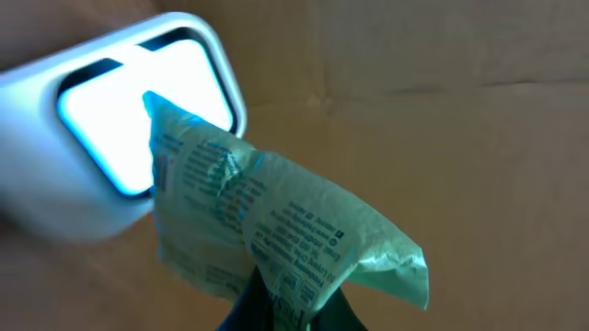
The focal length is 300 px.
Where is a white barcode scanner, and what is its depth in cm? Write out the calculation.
Pixel: (76, 178)
Edge pixels: (81, 45), (143, 213)
Span in the image = √((143 − 81)² + (213 − 45)²) = 179 px
Physical span ≈ 8.6 cm
Distance = focal length × physical span ÷ span in the image = 300 × 8.6 ÷ 179 = 14.4 cm
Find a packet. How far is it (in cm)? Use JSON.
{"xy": [248, 211], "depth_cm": 8.6}
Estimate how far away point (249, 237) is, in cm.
8.3
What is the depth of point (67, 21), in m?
0.181
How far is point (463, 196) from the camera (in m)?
0.240
